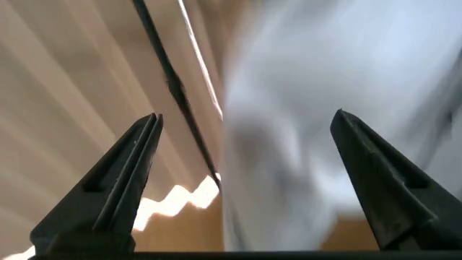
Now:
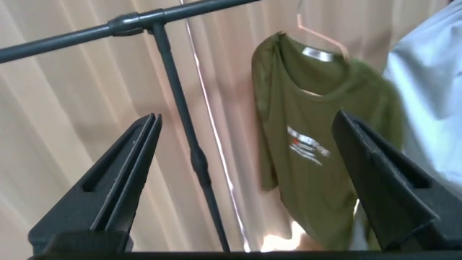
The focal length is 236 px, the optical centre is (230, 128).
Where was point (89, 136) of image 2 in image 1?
[72, 66]
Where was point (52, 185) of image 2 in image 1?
[48, 115]
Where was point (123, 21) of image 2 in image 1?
out of view
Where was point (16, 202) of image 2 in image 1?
[20, 131]
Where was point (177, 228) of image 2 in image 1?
[173, 152]
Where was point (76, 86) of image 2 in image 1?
[44, 11]
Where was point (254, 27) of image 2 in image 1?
out of view
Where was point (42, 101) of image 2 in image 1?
[12, 29]
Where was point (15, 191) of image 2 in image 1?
[15, 122]
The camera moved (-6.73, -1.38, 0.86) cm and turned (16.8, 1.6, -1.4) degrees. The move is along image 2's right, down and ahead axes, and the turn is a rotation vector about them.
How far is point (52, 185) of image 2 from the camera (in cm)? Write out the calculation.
Match in image 1: (48, 115)
Lens distortion: small
With the camera's turn undone = (48, 115) rotated by (-16.8, -1.6, 1.4) degrees = (32, 181)
Shift in x = 32 - 52 = -20 px
Pixels from centre = 32 - 230 = -198 px
Depth = (focal length * move right - pixels from centre * move ahead) / shift = (236 * (-6.73) - (-198) * 0.86) / (-20) = (-1588.28 - (-170.28)) / (-20) = -1418 / (-20) = 70.9 cm
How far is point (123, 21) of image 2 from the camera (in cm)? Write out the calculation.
Match in image 1: out of view, so can't triangulate
Estimated depth: about 33.8 cm
